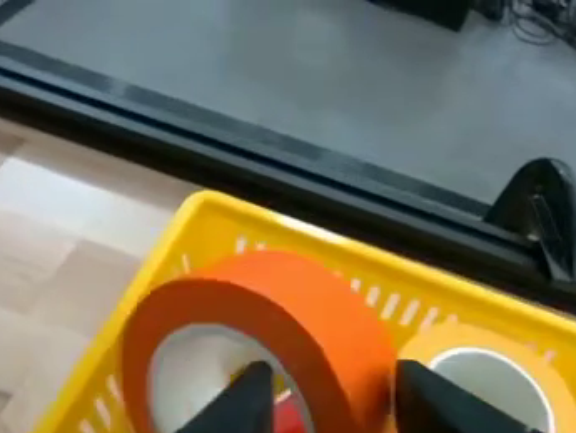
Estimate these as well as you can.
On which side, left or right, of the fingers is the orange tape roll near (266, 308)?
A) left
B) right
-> A)
